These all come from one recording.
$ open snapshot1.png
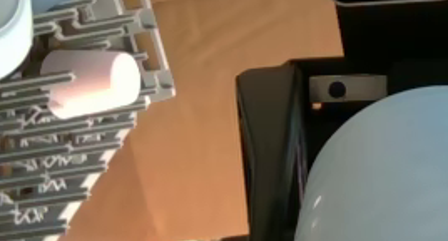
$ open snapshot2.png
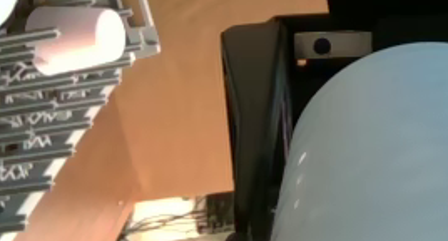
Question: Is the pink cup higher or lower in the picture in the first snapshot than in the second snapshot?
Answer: lower

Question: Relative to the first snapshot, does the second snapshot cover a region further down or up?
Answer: down

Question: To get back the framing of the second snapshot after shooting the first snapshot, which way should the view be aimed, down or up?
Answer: down

